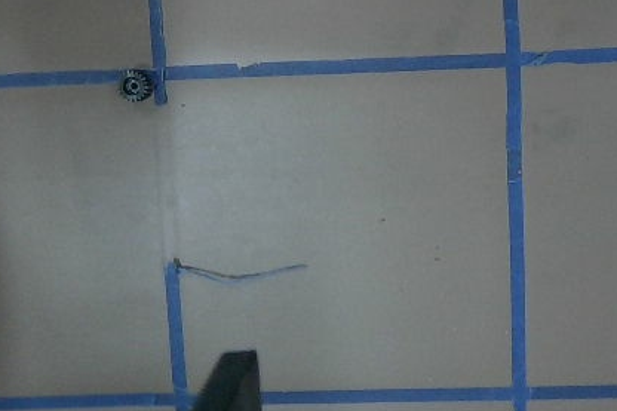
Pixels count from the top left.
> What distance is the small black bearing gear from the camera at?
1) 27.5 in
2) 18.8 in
2) 18.8 in
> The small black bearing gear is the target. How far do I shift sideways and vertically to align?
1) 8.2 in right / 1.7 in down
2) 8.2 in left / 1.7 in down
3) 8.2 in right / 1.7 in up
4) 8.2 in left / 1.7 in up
4) 8.2 in left / 1.7 in up
